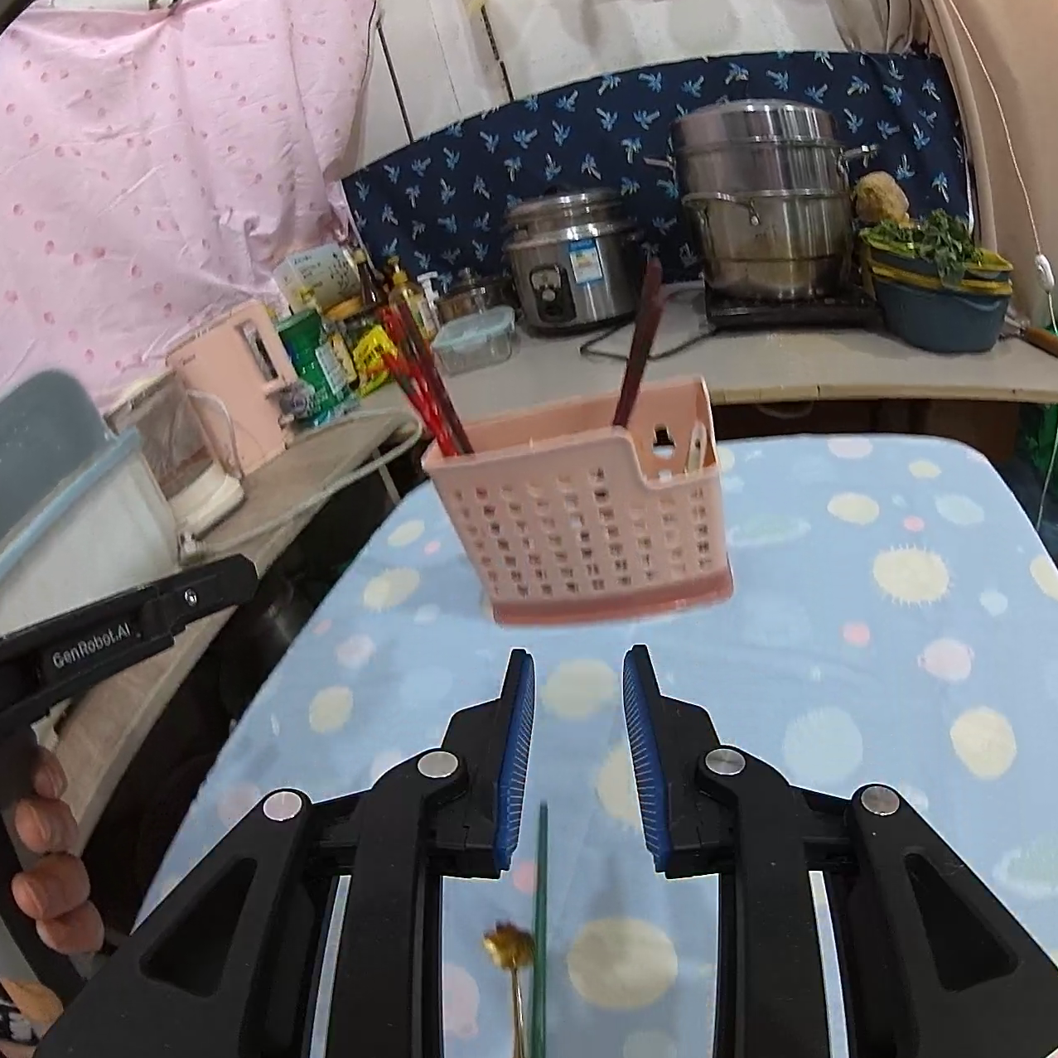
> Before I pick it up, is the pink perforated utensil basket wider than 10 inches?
Nope
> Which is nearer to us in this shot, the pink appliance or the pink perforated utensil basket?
Comparing the pink appliance and the pink perforated utensil basket, the smaller distance from the camera belongs to the pink perforated utensil basket.
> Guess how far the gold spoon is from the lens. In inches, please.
The distance between the lens and the gold spoon is 7.7 inches.
